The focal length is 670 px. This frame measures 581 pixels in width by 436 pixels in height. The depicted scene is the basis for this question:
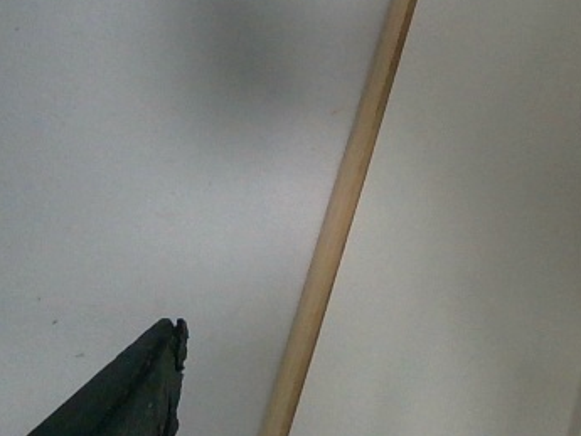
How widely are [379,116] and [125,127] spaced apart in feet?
0.283

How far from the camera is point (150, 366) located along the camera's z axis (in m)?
0.093

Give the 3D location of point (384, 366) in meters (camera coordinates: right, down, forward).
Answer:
(0.027, 0.043, 0.194)

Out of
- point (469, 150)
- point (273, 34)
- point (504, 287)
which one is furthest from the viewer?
point (273, 34)

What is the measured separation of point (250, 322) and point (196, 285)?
0.078 feet

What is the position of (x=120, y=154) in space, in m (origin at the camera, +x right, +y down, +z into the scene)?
(-0.050, -0.019, 0.208)

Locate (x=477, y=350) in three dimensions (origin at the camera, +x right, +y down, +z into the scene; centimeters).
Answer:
(4.7, 3.4, 16.7)

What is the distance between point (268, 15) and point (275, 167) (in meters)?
0.051

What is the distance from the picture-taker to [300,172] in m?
0.237

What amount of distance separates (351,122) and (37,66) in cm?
10.6

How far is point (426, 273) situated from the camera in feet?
0.624

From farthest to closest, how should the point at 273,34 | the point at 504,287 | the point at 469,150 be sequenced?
the point at 273,34 > the point at 469,150 > the point at 504,287

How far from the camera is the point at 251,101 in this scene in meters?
0.226

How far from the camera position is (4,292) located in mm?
197

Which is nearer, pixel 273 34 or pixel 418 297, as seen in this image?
pixel 418 297

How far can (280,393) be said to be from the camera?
233mm

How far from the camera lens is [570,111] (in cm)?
15.6

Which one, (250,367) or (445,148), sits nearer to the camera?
(445,148)

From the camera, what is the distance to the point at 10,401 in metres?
0.201

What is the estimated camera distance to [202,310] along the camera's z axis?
0.225m

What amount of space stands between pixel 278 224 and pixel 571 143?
0.360 ft

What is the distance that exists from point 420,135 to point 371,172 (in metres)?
0.026
